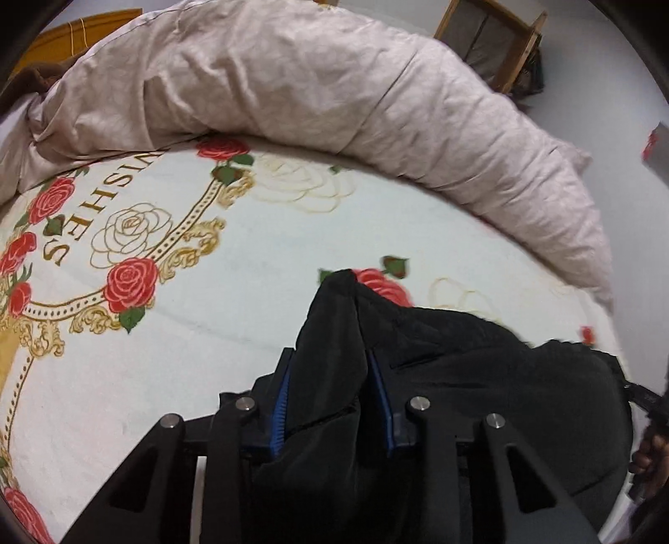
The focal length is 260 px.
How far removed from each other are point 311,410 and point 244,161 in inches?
14.28

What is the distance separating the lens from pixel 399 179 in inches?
17.96

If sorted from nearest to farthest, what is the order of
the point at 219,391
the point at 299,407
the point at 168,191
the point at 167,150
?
the point at 299,407, the point at 219,391, the point at 168,191, the point at 167,150

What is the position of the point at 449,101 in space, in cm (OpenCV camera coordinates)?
(21.9, -34.2, 34.5)

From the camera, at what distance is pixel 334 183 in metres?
0.37

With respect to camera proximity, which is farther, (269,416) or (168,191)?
(168,191)

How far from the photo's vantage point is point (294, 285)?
0.790 ft

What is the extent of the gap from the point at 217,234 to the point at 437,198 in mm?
411

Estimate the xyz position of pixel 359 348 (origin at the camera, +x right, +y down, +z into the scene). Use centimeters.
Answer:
(1.6, 3.4, 13.9)

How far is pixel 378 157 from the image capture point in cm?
42.0

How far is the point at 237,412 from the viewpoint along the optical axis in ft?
0.24

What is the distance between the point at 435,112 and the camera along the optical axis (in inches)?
13.92

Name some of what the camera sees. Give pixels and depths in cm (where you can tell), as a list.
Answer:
- crumpled pinkish quilt [313, 83]: 29.7 cm
- white blanket [259, 267]: 24.2 cm
- black jacket [481, 377]

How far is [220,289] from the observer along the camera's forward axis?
0.707 ft

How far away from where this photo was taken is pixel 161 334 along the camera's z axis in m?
0.17

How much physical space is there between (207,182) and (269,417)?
1.051 feet

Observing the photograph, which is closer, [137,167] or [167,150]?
[137,167]

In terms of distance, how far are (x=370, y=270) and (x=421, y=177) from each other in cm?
28.6
